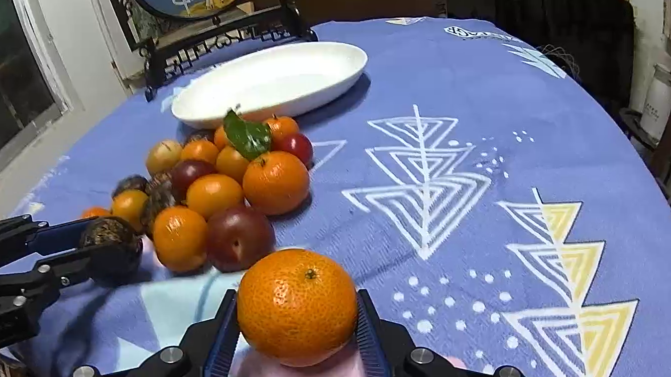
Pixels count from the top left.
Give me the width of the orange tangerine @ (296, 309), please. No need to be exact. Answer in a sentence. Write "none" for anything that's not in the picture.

Width-wise, the orange tangerine @ (296, 309) comes in at 4 centimetres.

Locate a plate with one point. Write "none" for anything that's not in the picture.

(272, 85)

